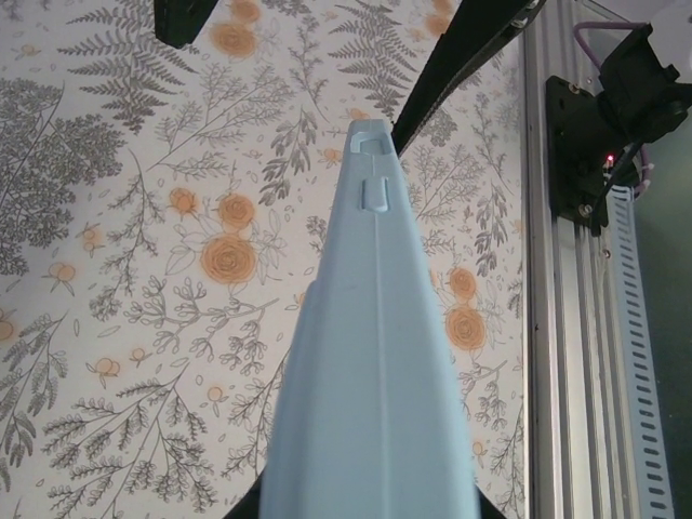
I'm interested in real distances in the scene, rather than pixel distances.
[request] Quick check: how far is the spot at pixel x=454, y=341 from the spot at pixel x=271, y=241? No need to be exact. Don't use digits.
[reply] Seventeen centimetres
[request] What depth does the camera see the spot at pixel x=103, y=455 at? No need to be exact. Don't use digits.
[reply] Twenty-seven centimetres
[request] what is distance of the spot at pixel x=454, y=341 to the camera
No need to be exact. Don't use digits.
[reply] Thirty-nine centimetres
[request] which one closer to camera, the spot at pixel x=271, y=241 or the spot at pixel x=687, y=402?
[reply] The spot at pixel x=271, y=241
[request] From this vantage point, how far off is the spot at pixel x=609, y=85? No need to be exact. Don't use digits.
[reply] Forty-four centimetres
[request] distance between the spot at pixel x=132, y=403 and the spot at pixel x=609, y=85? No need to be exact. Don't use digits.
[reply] Forty-nine centimetres
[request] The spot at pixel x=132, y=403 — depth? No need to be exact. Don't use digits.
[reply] Twenty-nine centimetres
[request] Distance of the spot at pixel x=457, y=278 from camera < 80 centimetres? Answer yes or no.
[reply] Yes
